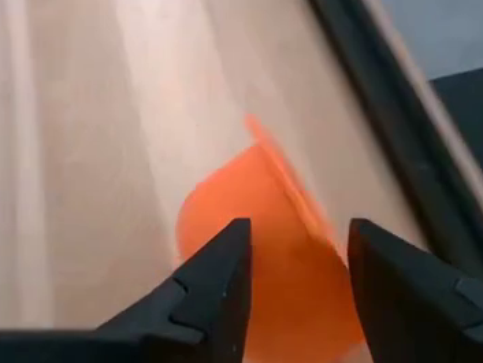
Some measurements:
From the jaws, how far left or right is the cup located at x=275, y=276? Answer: left 0.7 centimeters
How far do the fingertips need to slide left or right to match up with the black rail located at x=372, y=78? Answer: right 3.9 centimeters
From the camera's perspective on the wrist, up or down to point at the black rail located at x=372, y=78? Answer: up
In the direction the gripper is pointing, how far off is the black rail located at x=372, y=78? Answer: 10.1 centimeters
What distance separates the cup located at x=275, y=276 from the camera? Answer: 10.6 centimeters
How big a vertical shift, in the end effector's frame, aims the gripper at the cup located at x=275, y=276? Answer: down 0.5 centimeters
